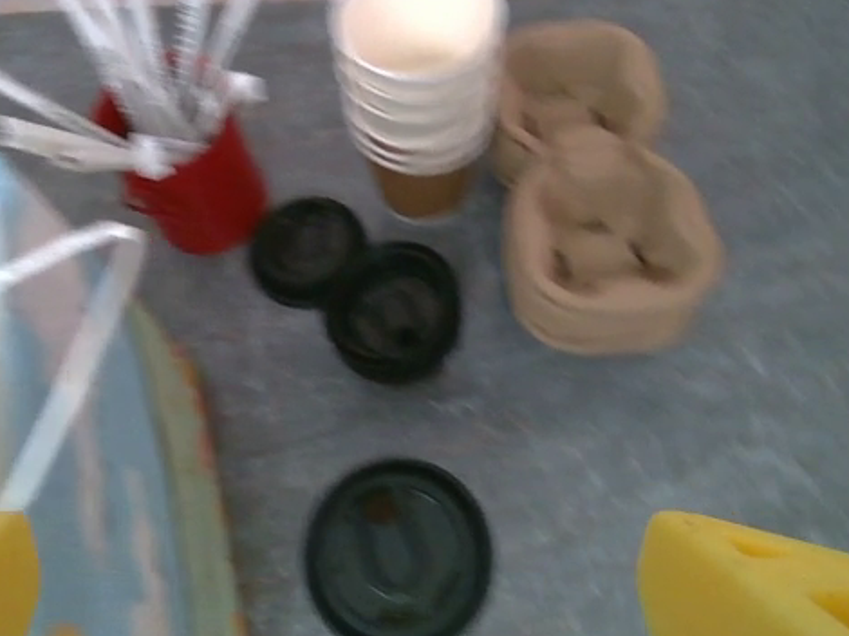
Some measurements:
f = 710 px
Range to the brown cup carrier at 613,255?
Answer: 429mm
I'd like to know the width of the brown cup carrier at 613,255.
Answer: 119mm
